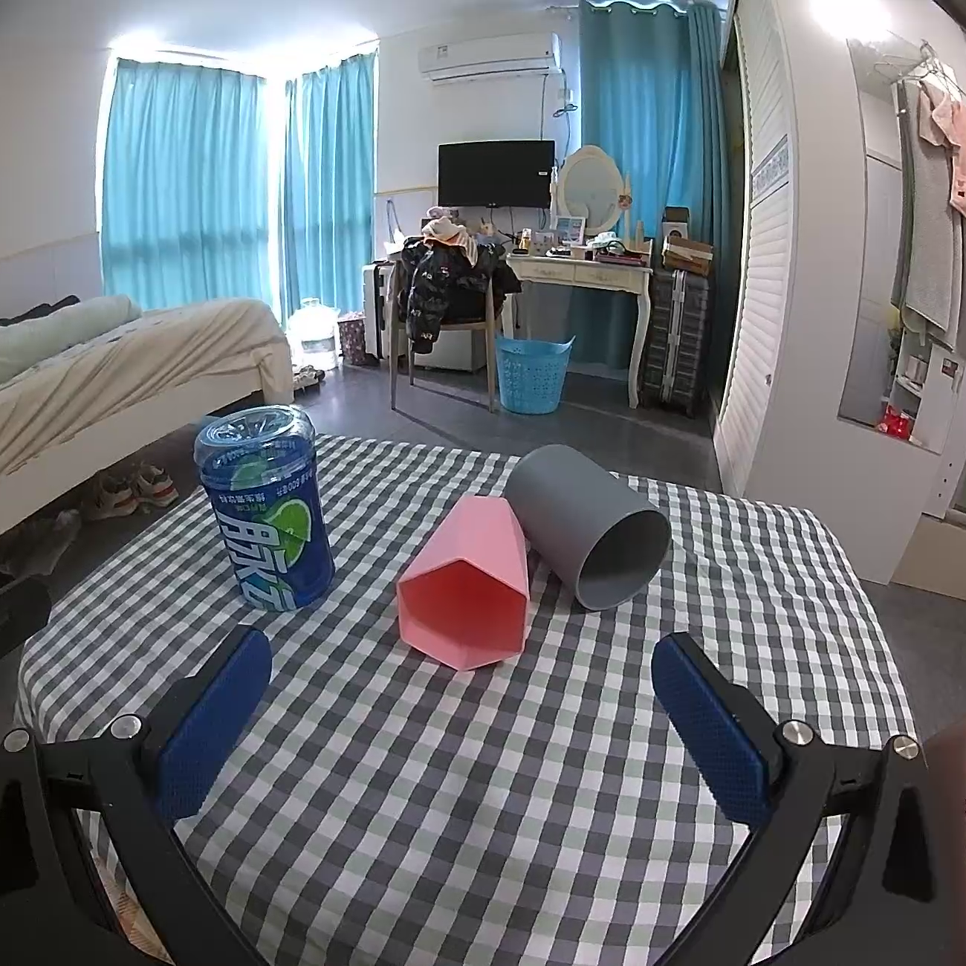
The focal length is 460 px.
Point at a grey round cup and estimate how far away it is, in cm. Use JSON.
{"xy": [568, 518], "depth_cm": 25.4}
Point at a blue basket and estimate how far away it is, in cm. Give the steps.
Pixel: (531, 370)
Edges: (498, 374), (564, 376)
Size in pixels = √((564 − 498)² + (376 − 374)²) = 66 px
Physical size ≈ 29.8 cm
Distance = focal length × physical size ÷ size in pixels = 460 × 29.8 ÷ 66 = 207.7 cm
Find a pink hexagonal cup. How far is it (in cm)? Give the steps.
Pixel: (465, 588)
Edges: (398, 586), (528, 579)
Size in pixels = √((528 − 398)² + (586 − 579)²) = 130 px
Physical size ≈ 6.2 cm
Distance = focal length × physical size ÷ size in pixels = 460 × 6.2 ÷ 130 = 21.9 cm
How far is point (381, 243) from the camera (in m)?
2.831
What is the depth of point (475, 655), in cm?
22.8
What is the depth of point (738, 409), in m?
1.385
